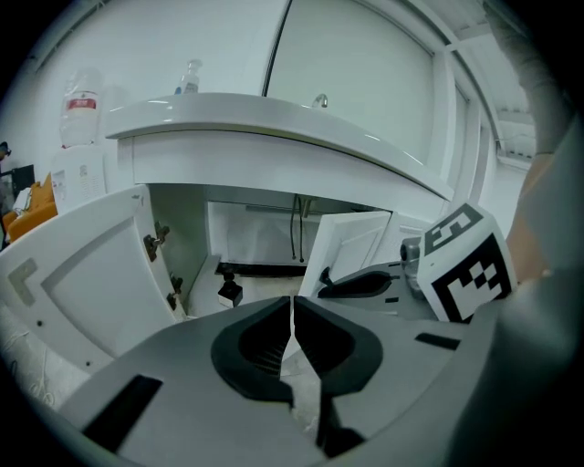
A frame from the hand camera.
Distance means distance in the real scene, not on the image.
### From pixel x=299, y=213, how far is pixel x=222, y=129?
Approx. 61.3 cm.

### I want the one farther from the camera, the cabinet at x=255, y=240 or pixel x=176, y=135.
The cabinet at x=255, y=240.

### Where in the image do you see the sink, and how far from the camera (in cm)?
x=273, y=123, 17.1 cm

